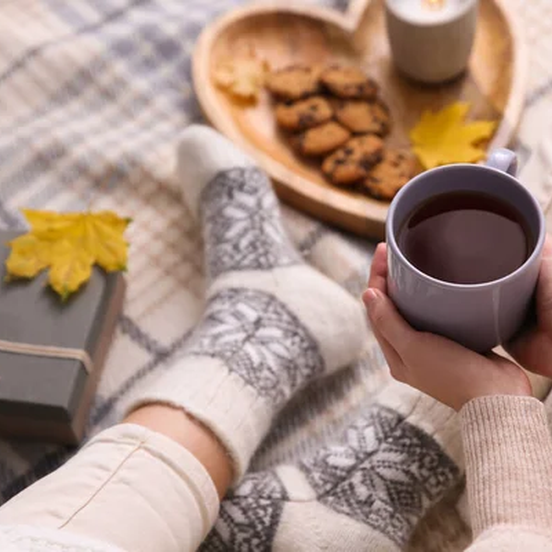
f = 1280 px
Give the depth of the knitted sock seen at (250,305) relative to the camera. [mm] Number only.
1003
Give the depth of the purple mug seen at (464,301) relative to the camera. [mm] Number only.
727
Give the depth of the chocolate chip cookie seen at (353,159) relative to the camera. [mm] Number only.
1075
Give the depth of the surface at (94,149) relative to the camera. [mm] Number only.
1146
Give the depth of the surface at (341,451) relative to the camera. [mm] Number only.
942
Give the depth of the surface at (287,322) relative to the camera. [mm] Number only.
1003
